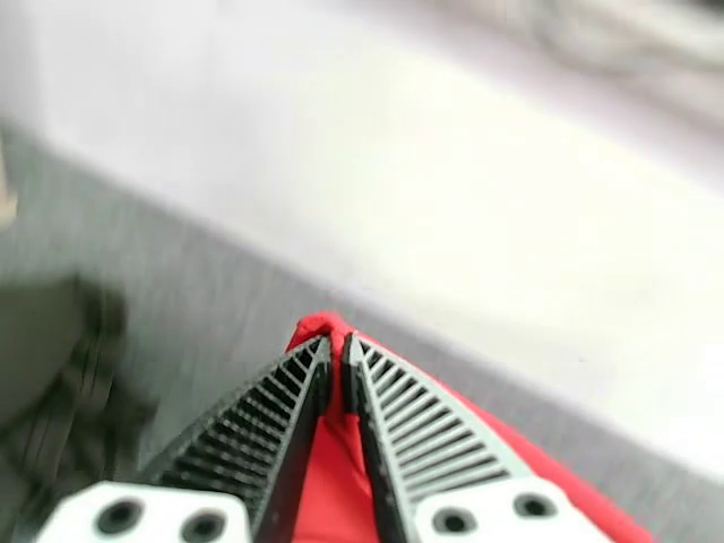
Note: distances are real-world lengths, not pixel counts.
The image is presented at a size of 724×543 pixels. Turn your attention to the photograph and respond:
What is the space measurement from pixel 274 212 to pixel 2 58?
25.6cm

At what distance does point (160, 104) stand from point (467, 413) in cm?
37.5

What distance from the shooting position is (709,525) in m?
0.382

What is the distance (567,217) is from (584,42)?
11.5 centimetres

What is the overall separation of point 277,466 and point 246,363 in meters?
0.282

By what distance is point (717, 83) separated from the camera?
234 mm

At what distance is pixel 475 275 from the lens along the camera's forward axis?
15.02 inches

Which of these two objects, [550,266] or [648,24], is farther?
[550,266]

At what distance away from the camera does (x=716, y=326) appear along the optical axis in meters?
0.340

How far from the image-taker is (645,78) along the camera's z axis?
0.254 metres

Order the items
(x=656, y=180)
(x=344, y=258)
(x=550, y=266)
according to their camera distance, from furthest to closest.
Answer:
(x=344, y=258)
(x=550, y=266)
(x=656, y=180)

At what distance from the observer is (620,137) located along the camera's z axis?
293mm

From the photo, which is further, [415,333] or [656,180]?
[415,333]

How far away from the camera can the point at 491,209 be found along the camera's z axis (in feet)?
1.140

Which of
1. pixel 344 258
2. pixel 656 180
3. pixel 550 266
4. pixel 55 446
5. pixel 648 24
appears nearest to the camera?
pixel 648 24

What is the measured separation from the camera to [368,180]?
1.203 ft

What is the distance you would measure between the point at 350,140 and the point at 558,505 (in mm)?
309

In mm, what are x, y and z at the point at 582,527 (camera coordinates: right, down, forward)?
(30, 35, 70)

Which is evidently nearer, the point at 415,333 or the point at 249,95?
the point at 249,95

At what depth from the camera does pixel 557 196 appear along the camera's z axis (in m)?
0.326

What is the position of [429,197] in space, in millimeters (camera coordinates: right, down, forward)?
(47, -53, 358)

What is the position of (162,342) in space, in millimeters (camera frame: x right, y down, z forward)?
(-137, 48, 351)
